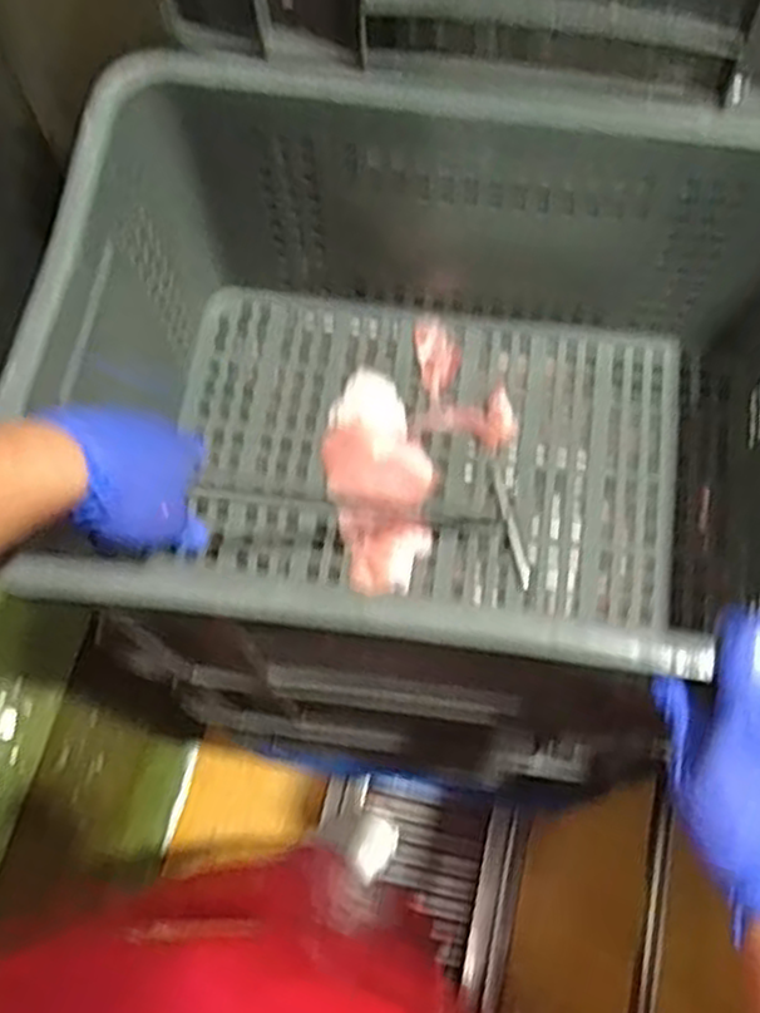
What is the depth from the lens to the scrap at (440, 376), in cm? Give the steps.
Edge pixels: (418, 321), (500, 450)
Real size across the line of sight ≈ 13.1 cm
Apparent size = √((500 - 418)² + (450 - 321)²) = 153 px
Focal length ≈ 910 px
Distance = focal length · real size / apparent size = 910 · 13.1 / 153 = 77.9 cm
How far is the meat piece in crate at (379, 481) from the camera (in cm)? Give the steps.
Edge pixels: (352, 373), (408, 588)
Real size across the line of sight ≈ 18.1 cm
Apparent size = √((408 - 352)² + (588 - 373)²) = 222 px
Distance = focal length · real size / apparent size = 910 · 18.1 / 222 = 74.2 cm
